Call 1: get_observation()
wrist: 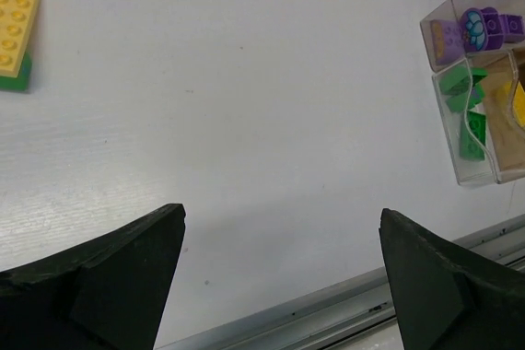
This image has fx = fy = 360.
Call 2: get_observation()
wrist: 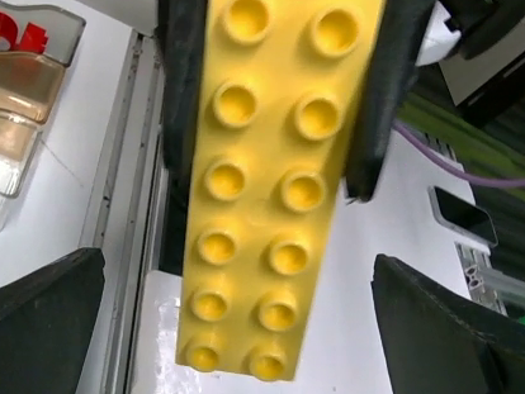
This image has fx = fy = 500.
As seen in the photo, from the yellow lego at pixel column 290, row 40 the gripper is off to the left.
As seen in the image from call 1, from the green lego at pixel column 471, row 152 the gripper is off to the left.
